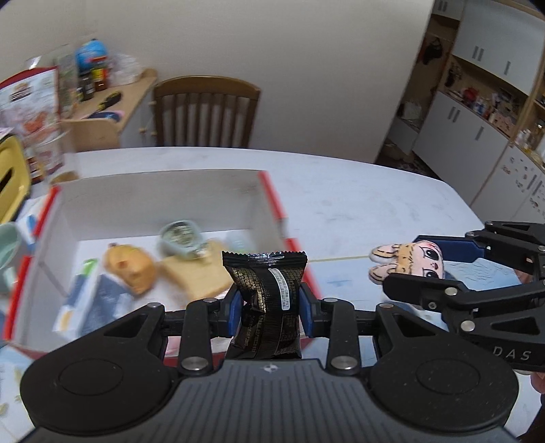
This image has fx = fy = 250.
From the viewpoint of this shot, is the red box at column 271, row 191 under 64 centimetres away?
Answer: yes
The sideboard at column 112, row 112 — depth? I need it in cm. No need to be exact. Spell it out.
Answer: fifty-five centimetres
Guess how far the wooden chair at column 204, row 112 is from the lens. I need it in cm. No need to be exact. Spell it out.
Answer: one hundred four centimetres
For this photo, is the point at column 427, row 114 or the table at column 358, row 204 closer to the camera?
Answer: the table at column 358, row 204
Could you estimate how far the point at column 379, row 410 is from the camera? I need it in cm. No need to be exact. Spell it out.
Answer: four centimetres
